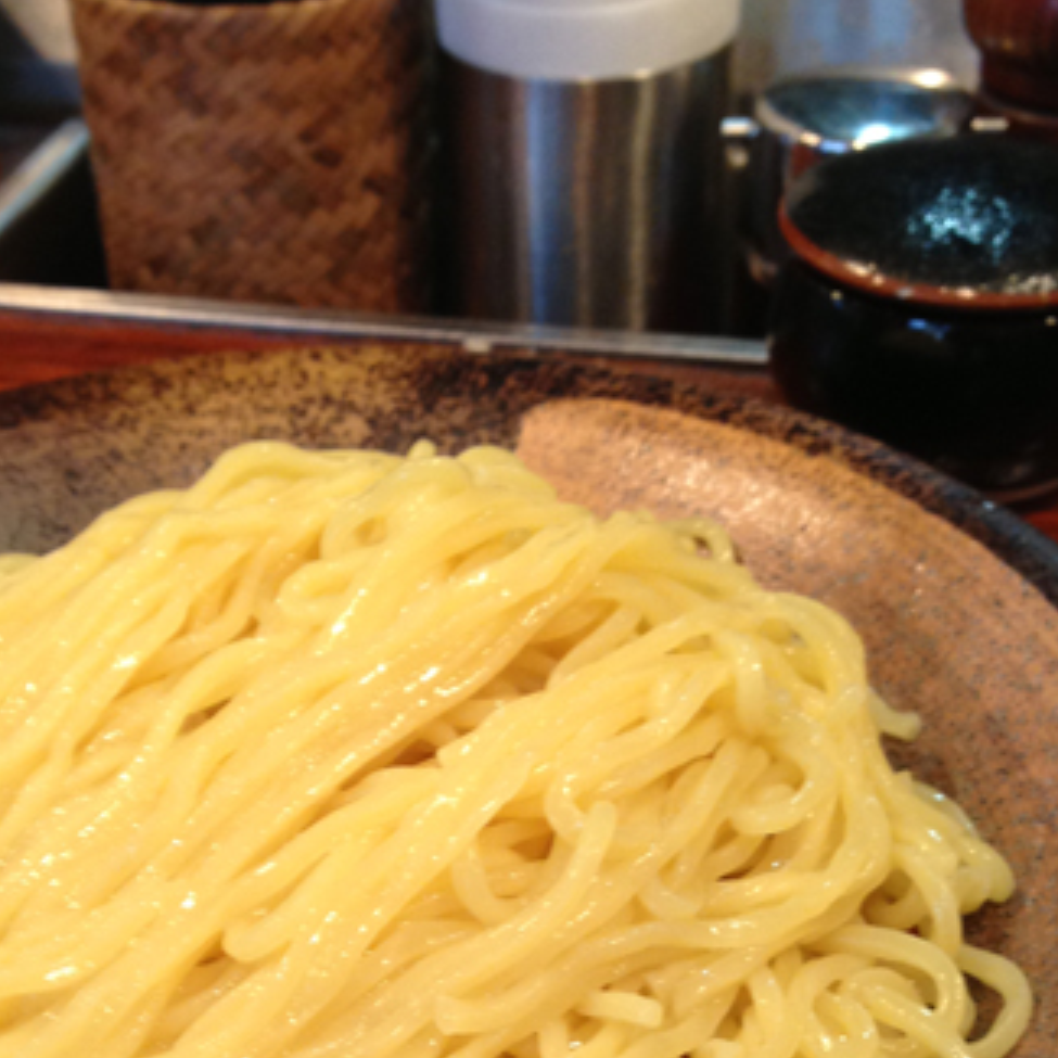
Q: I want to know how far the condiment container at (831, 131) is from the camera.
Options: 21.3 inches | 39.7 inches
A: 21.3 inches
Q: I need to know which is nearer the camera, the chopstick holder at (262, 144) or pixel (558, 415).
Options: pixel (558, 415) | the chopstick holder at (262, 144)
A: pixel (558, 415)
Q: Does pixel (356, 633) fall at a range of less than 10 inches from the camera?
Options: Yes | No
A: No
